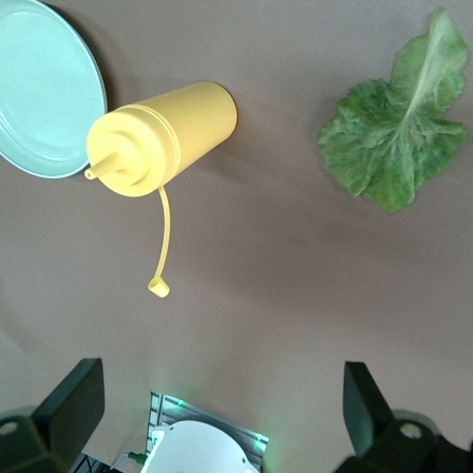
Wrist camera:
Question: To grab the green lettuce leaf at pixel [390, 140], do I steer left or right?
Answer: right

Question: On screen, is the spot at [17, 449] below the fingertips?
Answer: yes

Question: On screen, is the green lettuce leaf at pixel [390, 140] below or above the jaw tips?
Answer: above

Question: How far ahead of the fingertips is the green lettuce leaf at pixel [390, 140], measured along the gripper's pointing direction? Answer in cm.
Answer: 21.9

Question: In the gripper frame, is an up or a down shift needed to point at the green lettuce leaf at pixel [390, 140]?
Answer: up

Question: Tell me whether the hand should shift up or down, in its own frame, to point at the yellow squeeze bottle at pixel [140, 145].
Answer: up

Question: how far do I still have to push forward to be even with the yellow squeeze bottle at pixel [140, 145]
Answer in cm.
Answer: 12.4

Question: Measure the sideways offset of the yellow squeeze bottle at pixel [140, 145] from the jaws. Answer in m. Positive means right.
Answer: -0.065

